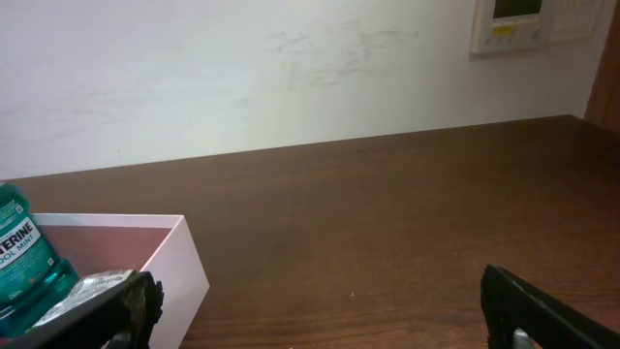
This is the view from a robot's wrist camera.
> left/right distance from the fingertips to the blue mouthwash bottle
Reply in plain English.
The lateral move that lines the hand up with the blue mouthwash bottle is 25.9 cm left.
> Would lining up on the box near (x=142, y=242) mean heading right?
no
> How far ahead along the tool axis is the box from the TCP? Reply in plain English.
The approach depth from the fingertips to the box is about 17.7 cm.
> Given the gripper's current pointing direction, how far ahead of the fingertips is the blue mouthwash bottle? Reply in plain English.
The forward offset of the blue mouthwash bottle from the gripper's fingertips along the tool axis is 15.6 cm.
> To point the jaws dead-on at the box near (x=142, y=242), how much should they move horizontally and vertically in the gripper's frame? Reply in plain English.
In the gripper's own frame, pointing the fingers straight at the box near (x=142, y=242) calls for a shift of 16.2 cm left and 11.8 cm down.
